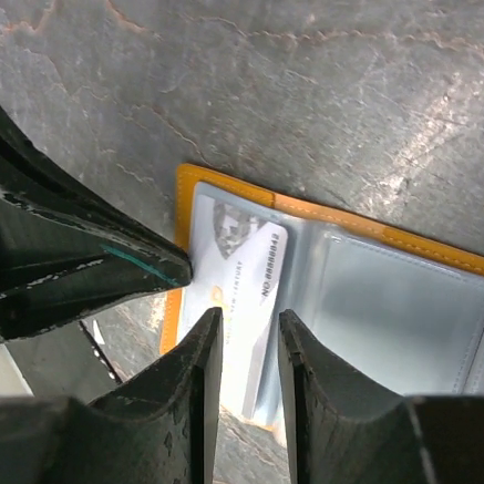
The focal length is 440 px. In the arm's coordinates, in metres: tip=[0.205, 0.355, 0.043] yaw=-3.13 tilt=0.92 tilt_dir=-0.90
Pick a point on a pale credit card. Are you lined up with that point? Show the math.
Pale credit card: pixel (238, 248)
Where the gripper would land if lowered vertically: (288, 302)
Error right in the picture ≈ -0.025 m
Error up in the picture ≈ 0.018 m
Picture right, in the arm's axes = (cos(yaw), sin(yaw)) = (cos(-3.13), sin(-3.13)) = (-1.000, -0.012)
Picture up, in the arm's axes = (-sin(yaw), cos(yaw)) = (0.012, -1.000)
Move = error right × picture right + error up × picture up = -0.025 × (-1.000, -0.012) + 0.018 × (0.012, -1.000) = (0.025, -0.018) m
Target = tip + move = (0.205, 0.355) + (0.025, -0.018) = (0.230, 0.337) m
Length of the move = √(0.025² + (-0.018)²) = 0.031 m
Lined up (within 0.02 m)? 0.031 ≥ 0.02, so no
